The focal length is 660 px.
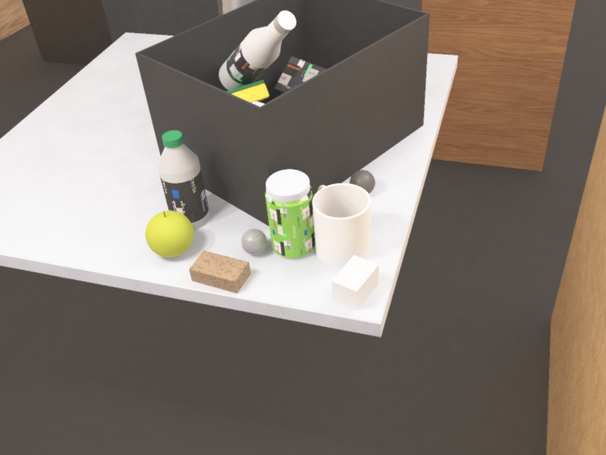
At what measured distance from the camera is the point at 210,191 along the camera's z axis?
114.3cm

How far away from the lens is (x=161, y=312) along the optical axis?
2.041m

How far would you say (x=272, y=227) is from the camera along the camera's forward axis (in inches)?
38.21

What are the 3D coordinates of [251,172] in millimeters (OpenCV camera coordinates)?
(-80, -85, 1015)

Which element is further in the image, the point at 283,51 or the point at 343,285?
the point at 283,51

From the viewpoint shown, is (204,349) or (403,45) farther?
(204,349)

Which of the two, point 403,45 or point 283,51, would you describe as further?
point 283,51

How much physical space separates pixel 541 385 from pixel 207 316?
3.199 ft

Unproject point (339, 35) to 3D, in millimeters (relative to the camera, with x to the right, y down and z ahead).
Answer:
(72, -377, 1292)

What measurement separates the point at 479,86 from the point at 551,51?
0.858 feet

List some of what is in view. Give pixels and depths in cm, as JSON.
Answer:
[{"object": "bottle", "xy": [182, 180], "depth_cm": 100.4}, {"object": "jar", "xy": [290, 213], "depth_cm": 93.6}, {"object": "box", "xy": [220, 271], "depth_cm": 95.0}, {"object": "mug", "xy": [342, 232], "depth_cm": 93.4}]

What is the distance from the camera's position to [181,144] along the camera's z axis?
0.990 meters

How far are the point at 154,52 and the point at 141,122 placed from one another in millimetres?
267

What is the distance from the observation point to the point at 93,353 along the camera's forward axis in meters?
1.933

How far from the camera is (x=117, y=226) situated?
108.8 centimetres

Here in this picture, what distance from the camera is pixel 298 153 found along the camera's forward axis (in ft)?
3.336

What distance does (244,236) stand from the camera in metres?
0.993

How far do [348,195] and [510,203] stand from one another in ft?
4.906
